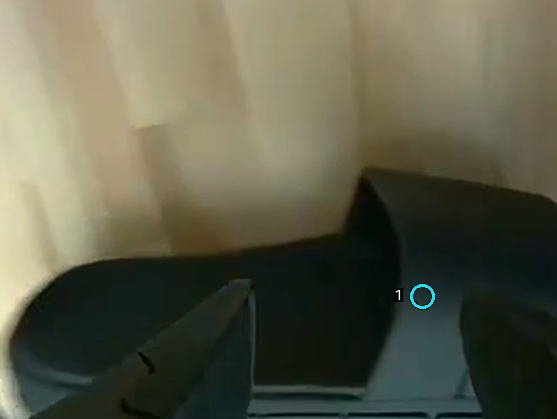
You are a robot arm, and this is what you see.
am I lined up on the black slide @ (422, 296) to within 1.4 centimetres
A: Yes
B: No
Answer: B
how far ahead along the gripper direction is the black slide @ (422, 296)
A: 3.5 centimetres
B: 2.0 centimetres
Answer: A
